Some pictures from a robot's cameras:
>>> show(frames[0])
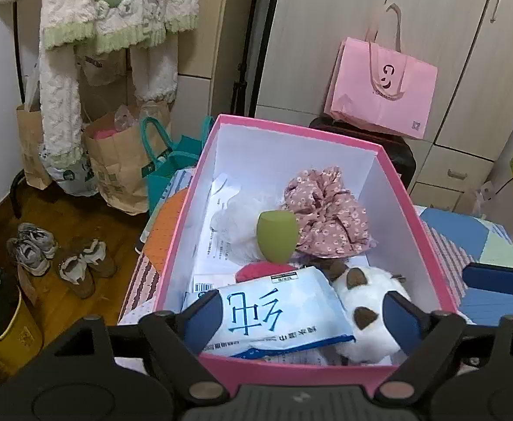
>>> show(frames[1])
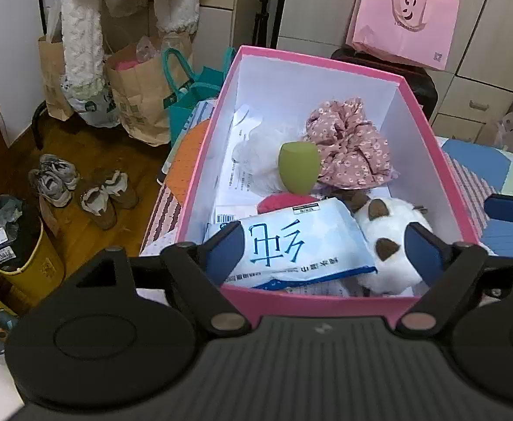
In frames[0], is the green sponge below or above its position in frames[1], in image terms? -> Below.
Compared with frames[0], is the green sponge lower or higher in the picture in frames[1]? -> Higher.
